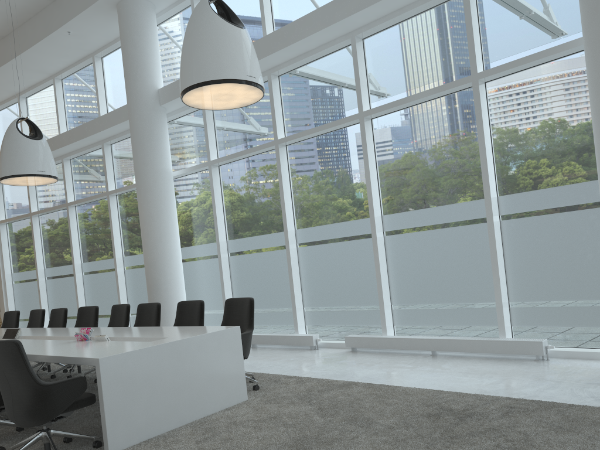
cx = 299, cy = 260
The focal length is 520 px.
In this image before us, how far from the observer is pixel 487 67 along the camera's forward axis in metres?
5.94

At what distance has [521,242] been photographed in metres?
5.82

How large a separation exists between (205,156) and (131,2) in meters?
2.91

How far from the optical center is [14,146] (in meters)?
8.19

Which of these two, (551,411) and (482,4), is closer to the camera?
(551,411)

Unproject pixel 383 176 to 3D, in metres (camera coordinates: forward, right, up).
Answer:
(6.99, 1.12, 1.14)

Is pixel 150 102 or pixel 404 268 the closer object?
pixel 404 268

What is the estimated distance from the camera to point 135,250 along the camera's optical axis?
10.8 metres

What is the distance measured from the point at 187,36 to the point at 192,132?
4390mm

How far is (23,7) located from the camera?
32.6ft

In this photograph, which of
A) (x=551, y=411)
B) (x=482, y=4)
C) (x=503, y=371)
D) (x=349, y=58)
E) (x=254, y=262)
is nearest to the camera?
(x=551, y=411)

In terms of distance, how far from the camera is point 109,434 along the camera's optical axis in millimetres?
3905

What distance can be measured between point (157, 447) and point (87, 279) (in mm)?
8853

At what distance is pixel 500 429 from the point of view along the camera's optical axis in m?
3.54

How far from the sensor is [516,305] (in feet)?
19.4

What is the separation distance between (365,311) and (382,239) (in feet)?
3.51

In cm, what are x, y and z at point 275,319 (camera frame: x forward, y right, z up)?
(849, -40, -96)

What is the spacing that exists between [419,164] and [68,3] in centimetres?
735

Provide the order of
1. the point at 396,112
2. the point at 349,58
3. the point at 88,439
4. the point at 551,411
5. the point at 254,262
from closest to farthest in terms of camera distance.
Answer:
the point at 551,411, the point at 88,439, the point at 396,112, the point at 349,58, the point at 254,262

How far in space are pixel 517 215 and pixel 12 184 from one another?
7827 mm

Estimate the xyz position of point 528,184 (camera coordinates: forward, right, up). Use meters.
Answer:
(5.73, 2.51, 0.84)

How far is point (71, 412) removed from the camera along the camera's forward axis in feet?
13.4

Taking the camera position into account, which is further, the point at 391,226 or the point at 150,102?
the point at 150,102
